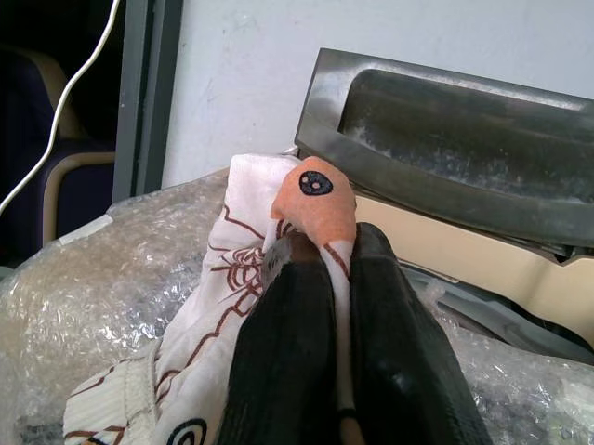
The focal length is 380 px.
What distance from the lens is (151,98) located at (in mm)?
740

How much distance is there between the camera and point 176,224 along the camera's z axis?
0.762 feet

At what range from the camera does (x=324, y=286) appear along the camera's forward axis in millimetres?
67

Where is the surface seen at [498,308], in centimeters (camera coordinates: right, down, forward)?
(25.9, 11.1, 48.0)

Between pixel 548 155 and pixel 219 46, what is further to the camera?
pixel 219 46

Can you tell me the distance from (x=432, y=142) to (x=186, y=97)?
51.6cm

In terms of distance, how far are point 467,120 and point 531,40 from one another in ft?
0.617

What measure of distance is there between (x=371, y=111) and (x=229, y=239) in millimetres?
416

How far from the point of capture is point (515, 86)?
1.490 ft

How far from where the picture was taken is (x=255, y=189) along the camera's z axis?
0.123 m

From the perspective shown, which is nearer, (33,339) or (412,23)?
(33,339)

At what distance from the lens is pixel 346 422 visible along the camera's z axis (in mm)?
62

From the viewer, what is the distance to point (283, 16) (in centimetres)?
65.1

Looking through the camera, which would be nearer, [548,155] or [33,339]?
[33,339]

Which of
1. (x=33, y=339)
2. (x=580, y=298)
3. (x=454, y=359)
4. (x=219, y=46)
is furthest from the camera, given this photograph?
(x=219, y=46)

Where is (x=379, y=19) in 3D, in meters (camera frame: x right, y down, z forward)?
(0.133, -0.326, 0.594)

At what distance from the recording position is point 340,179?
3.58 inches

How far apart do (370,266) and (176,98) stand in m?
0.801

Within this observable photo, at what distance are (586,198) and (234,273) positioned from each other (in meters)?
0.459

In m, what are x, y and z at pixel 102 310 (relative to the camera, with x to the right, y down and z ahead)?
(-0.098, 0.045, 0.189)

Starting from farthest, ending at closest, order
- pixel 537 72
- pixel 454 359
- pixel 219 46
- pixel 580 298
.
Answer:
pixel 219 46 → pixel 537 72 → pixel 580 298 → pixel 454 359

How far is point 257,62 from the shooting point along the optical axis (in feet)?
2.262

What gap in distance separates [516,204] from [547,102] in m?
0.126
